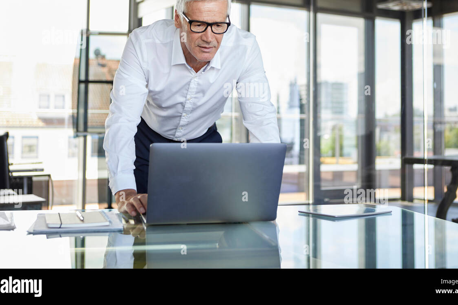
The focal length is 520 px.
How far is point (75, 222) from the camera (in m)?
1.296
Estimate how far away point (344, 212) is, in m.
1.661
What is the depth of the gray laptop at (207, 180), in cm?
134.7
